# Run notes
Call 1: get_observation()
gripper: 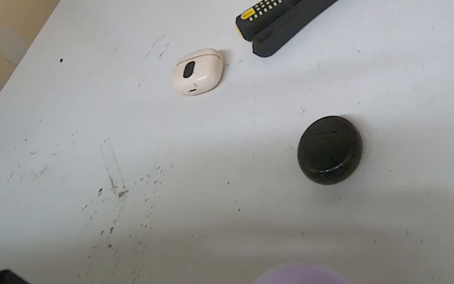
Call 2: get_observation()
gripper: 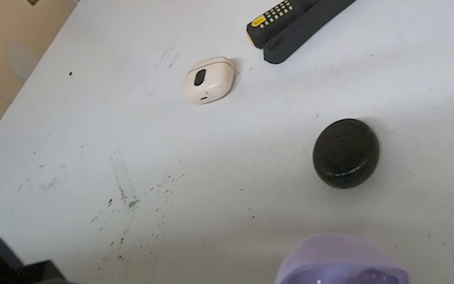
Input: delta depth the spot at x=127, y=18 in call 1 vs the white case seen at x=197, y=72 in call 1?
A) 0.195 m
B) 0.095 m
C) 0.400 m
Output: A) 0.195 m
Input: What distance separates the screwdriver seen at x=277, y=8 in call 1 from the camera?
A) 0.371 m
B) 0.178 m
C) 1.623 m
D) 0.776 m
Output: A) 0.371 m
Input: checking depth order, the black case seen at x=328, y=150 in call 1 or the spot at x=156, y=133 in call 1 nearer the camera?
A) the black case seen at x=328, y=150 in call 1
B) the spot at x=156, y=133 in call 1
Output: A) the black case seen at x=328, y=150 in call 1
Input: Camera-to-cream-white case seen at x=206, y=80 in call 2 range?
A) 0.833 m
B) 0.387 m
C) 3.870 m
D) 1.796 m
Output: B) 0.387 m
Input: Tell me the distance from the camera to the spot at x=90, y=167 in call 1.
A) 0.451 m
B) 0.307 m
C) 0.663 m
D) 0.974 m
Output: A) 0.451 m
